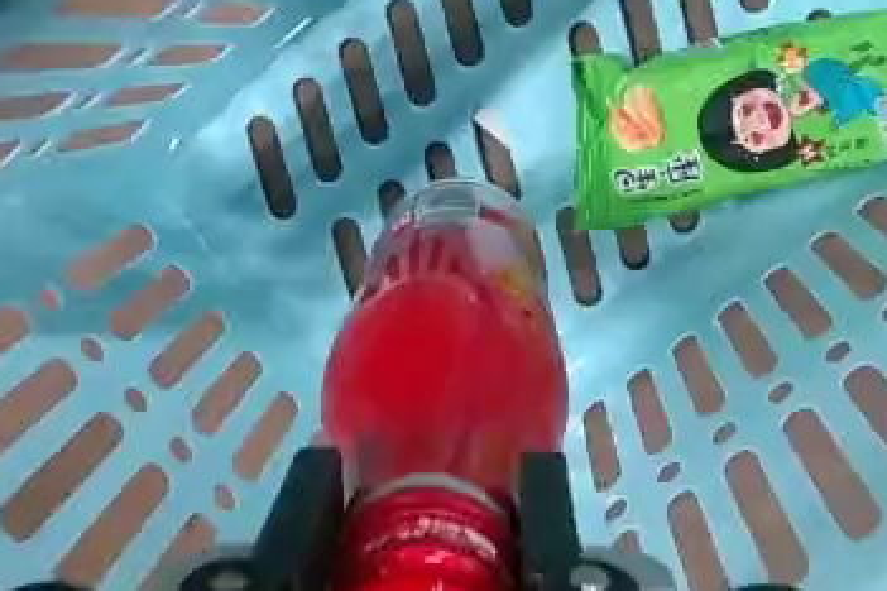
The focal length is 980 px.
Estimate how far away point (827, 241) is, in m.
0.319
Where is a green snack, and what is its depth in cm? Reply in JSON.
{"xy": [784, 104], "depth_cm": 30.9}
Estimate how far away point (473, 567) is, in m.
0.123
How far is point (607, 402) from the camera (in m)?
0.333
